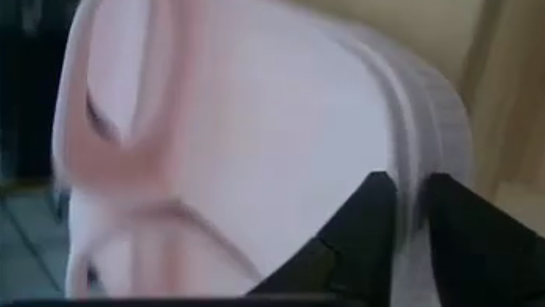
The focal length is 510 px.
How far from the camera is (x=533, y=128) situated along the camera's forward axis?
0.265 metres

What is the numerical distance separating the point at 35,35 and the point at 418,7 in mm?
2220

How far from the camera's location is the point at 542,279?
5.9cm

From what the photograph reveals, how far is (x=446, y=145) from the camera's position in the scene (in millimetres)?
112

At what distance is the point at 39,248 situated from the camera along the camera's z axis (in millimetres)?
3367

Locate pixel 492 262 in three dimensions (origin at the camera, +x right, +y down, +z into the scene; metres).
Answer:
(0.030, 0.015, 0.066)

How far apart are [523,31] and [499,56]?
2.1 cm

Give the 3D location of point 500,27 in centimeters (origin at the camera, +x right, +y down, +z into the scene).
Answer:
(13.3, -7.4, 27.3)

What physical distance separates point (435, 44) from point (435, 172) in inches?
2.66

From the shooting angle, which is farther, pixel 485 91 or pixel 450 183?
pixel 485 91

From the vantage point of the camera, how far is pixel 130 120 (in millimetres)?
246

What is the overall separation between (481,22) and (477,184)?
0.580 feet

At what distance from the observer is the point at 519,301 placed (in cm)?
5.7

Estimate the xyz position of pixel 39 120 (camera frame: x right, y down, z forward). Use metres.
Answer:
(-0.897, -0.135, 2.164)

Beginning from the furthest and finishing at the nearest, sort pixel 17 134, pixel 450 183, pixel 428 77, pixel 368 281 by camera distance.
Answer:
pixel 17 134, pixel 428 77, pixel 450 183, pixel 368 281

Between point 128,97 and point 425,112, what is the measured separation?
164 millimetres

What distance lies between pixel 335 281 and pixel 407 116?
0.061 metres

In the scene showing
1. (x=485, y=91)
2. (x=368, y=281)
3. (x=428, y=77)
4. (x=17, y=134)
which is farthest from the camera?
(x=17, y=134)

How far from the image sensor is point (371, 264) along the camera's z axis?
67 mm

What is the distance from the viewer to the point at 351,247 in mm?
72

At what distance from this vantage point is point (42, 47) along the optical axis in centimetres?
210.6

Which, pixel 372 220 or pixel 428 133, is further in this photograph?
pixel 428 133
